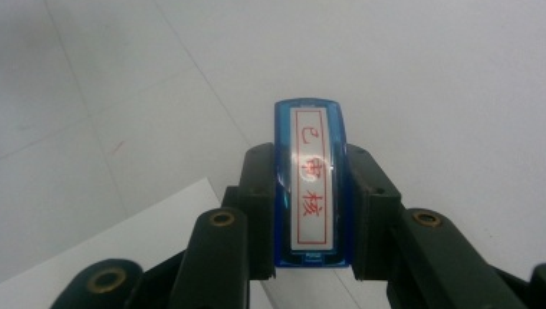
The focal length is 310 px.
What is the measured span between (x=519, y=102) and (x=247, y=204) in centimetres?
23.8

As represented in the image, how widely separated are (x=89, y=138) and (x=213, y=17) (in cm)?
14.9

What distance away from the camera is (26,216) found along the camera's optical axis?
0.207 meters

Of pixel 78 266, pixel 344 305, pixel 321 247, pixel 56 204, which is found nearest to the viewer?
pixel 321 247

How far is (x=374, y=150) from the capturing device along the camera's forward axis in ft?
0.690

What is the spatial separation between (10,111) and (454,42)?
36.3 cm

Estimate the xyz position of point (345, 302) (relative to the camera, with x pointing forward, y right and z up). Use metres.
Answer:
(0.168, 0.039, -0.080)

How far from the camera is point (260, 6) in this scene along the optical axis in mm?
288

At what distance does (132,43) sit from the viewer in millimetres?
277

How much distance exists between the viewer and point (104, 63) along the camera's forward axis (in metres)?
0.268

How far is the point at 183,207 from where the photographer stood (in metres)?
0.201

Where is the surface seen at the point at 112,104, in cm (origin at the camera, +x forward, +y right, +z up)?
(24.6, -12.6, 4.0)

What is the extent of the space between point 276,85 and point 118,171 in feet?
0.429

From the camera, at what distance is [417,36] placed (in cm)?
25.7

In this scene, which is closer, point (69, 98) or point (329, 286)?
point (329, 286)

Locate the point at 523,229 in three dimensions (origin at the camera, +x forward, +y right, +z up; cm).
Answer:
(17.8, 14.5, -4.3)

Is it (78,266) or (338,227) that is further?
(78,266)

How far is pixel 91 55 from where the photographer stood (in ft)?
0.898

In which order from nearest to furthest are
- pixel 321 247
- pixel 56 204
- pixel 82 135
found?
pixel 321 247 → pixel 56 204 → pixel 82 135

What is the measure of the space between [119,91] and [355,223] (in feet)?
0.774

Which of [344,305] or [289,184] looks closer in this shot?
[289,184]

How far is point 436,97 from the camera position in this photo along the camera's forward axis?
22.7 centimetres

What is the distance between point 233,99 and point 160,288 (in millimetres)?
189
